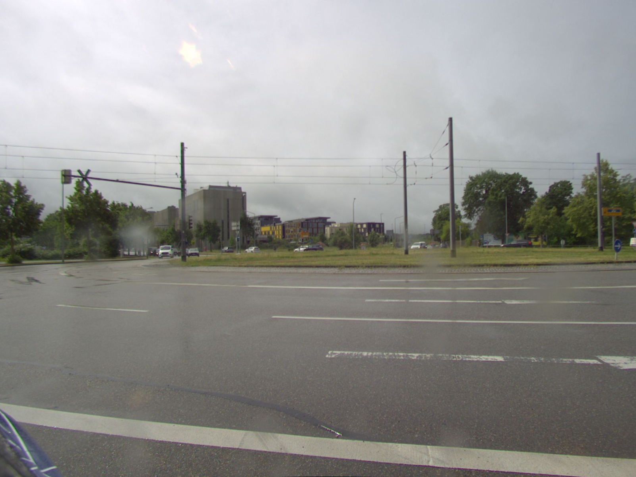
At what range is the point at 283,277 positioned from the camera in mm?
15580

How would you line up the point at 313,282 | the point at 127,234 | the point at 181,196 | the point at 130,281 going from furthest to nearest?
the point at 127,234, the point at 181,196, the point at 130,281, the point at 313,282

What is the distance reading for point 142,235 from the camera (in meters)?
80.5

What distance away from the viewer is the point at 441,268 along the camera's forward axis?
16459 millimetres

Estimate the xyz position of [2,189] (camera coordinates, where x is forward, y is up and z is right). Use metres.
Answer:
(44.36, 5.17, -34.34)

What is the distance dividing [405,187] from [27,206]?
40.3 meters

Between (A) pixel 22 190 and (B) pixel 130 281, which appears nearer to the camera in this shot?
(B) pixel 130 281

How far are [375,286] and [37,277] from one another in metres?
18.7

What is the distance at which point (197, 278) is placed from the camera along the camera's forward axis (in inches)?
640

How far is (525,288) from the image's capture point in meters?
10.3

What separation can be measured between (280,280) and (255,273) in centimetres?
328

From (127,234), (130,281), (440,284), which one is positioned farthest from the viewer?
(127,234)

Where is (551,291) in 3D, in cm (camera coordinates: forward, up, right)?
(971, -129, 584)

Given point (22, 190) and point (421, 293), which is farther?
point (22, 190)

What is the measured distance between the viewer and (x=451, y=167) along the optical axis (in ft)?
81.3

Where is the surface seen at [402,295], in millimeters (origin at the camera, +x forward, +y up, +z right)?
(9708, -1360, 2087)

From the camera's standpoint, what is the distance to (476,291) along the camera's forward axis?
9.89 m

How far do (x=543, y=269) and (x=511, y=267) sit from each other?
125 cm

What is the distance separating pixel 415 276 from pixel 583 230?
59.3m

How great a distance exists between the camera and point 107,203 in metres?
54.0

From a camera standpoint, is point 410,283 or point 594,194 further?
point 594,194

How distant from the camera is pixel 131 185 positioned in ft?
93.8

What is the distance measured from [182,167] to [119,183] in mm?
4348
